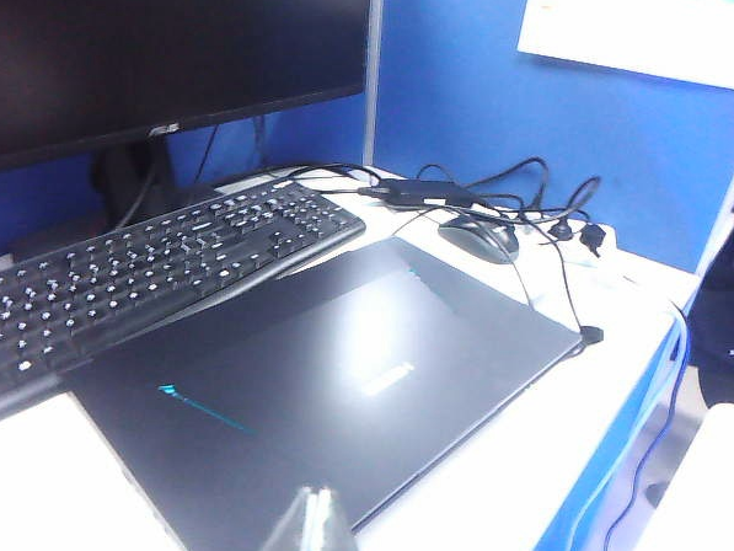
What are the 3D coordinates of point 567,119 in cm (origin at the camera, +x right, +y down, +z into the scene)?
(28.8, -22.3, 80.1)

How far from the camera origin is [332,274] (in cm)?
54.7

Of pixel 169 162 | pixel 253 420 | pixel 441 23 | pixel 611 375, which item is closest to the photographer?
pixel 253 420

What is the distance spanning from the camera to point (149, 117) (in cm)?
53.2

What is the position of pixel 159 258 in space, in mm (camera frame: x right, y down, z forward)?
(-204, -16, 552)

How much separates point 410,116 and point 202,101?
1.639 ft

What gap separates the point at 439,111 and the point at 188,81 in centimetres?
50.3

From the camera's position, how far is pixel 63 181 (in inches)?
24.27

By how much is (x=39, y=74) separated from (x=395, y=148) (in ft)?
2.226

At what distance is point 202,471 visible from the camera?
0.343 meters

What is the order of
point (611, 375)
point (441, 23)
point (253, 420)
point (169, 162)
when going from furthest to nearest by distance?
point (441, 23) → point (169, 162) → point (611, 375) → point (253, 420)

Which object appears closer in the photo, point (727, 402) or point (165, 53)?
point (165, 53)

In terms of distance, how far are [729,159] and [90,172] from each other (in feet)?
2.433

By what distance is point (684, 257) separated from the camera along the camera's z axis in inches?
29.90

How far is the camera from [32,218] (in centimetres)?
60.8

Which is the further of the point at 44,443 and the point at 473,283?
the point at 473,283

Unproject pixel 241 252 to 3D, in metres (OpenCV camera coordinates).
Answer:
(-0.131, -0.024, 0.584)

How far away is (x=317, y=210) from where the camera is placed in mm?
684

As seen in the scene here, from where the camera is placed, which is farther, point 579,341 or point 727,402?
point 727,402

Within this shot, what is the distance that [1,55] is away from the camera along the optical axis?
1.374ft

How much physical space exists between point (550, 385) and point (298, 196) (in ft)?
1.278

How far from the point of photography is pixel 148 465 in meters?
0.344

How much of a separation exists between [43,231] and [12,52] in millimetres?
240
